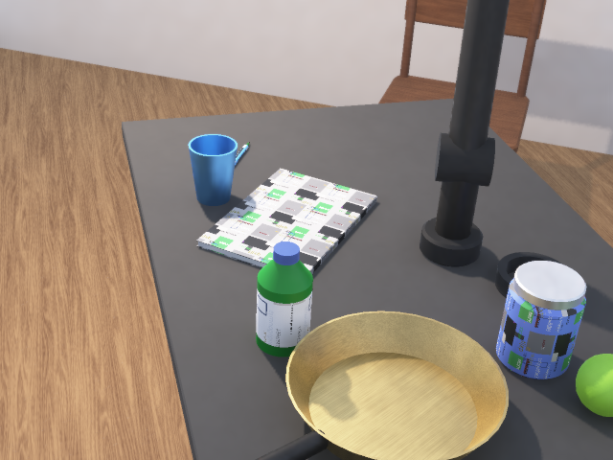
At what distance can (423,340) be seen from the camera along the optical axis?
103.3 cm

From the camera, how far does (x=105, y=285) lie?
8.450 feet

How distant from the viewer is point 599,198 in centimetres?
316.6

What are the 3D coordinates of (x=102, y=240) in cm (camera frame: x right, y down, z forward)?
(-65.0, 3.2, 277.8)

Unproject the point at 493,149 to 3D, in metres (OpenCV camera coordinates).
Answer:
(0.244, -0.105, 1.132)

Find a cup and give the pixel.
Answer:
(213, 168)

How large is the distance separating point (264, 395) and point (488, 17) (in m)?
0.524

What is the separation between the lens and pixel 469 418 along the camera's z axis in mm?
953

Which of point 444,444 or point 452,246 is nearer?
point 444,444

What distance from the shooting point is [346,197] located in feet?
4.378

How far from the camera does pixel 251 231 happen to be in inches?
48.83

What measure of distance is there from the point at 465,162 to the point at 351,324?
10.68 inches

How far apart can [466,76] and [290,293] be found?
363 mm

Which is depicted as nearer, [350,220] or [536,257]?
[536,257]

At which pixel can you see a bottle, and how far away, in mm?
(283,301), 986 mm

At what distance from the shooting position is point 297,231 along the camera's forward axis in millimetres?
1246

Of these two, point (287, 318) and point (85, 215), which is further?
point (85, 215)

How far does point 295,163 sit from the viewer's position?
144.4cm

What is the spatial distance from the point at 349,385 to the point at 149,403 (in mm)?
1284
